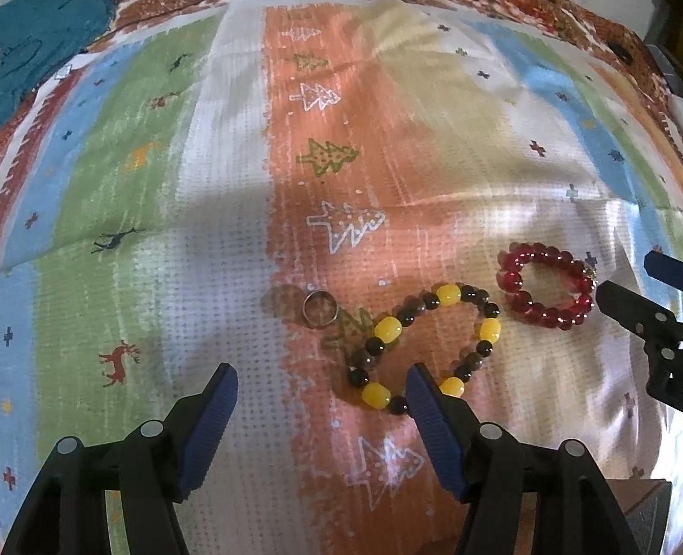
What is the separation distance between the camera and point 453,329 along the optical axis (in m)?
0.163

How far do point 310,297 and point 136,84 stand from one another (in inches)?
12.45

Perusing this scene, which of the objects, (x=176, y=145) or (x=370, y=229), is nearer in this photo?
(x=370, y=229)

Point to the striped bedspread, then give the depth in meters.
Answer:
[223,200], 0.181 meters

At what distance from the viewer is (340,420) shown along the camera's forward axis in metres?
0.137

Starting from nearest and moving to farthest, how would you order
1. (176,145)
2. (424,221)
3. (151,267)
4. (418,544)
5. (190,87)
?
(418,544)
(151,267)
(424,221)
(176,145)
(190,87)

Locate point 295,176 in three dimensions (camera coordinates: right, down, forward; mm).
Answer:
(-29, -66, 195)

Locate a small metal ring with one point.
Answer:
[319, 307]

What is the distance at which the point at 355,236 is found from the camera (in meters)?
0.170

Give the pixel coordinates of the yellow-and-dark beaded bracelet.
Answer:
(422, 344)

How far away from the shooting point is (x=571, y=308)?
17.0 cm

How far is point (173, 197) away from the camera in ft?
0.588

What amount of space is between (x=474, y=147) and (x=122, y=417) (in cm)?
29.5

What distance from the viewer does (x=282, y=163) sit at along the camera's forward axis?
0.199 meters

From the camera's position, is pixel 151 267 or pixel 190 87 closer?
pixel 151 267

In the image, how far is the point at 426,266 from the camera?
0.176 meters

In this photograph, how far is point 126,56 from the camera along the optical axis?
27.9 cm

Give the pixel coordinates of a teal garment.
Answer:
[30,42]

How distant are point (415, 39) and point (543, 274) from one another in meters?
0.302

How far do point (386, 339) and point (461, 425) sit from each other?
0.259 feet

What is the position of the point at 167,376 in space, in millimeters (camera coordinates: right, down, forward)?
(-88, 50, 136)
